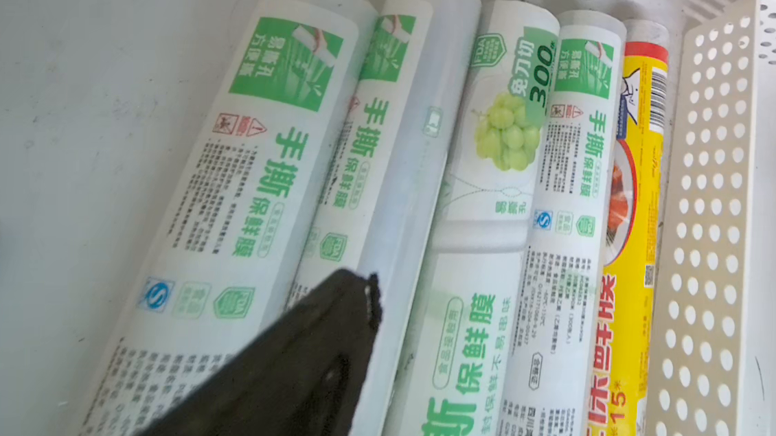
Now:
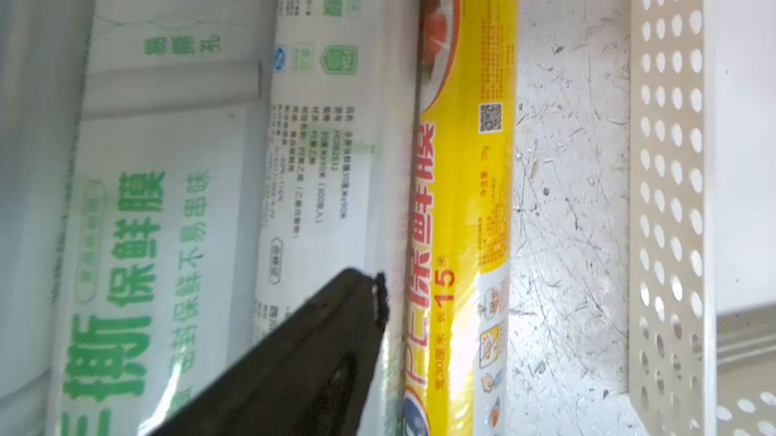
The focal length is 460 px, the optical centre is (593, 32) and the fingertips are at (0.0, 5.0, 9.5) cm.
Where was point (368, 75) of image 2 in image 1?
[597, 237]
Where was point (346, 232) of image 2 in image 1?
[581, 353]
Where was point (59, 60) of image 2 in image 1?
[433, 208]
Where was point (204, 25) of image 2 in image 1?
[522, 194]
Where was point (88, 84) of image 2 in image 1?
[445, 226]
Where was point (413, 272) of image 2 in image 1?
[591, 393]
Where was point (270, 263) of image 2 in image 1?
[530, 372]
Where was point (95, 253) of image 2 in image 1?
[451, 351]
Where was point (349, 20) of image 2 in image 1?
[593, 199]
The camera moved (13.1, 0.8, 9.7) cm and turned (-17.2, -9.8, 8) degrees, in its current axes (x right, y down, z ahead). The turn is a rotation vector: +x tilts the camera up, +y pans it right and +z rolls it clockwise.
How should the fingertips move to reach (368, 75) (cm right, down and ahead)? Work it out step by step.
In image 1: (597, 237)
Lens distortion: small
Corrected for the turn = (597, 237) rotated by (17.2, 9.8, -8) degrees = (691, 82)
Disparity in x = 691 - 368 = 323 px
Pixels from centre = 691 - 593 = 98 px
Depth = (focal length * move right - pixels from centre * move ahead) / disparity = (460 * 13.1 - 98 * 9.7) / 323 = (6026 - 950.6) / 323 = 5075.4 / 323 = 15.7 cm
Right of the camera = (x - centre x) * depth / focal length = (368 - 593) * 15.7 / 460 = -7.7 cm
Down from the camera = (y - centre y) * depth / focal length = (75 - 32) * 15.7 / 460 = 1.5 cm
From the fingertips = (right, down, depth) - fingertips = (-7.7, 1.5, 15.7) - (0.0, 5.0, 9.5) = (-7.7, -3.5, 6.2) cm
Between the fingers? no
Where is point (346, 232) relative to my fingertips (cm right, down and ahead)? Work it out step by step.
In image 1: (581, 353)
Lens distortion: small
Corrected for the turn = (581, 353) rotated by (17.2, 9.8, -8) degrees = (687, 176)
Disparity in x = 687 - 346 = 341 px
Pixels from centre = 687 - 593 = 94 px
Depth = (focal length * move right - pixels from centre * move ahead) / disparity = (460 * 13.1 - 94 * 9.7) / 341 = (6026 - 911.8) / 341 = 5114.2 / 341 = 15.0 cm
Right of the camera ≈ -8.1 cm
Down from the camera ≈ 6.1 cm
From the fingertips = (right, down, depth) - fingertips = (-8.1, 6.1, 15.0) - (0.0, 5.0, 9.5) = (-8.1, 1.1, 5.5) cm
Between the fingers? no
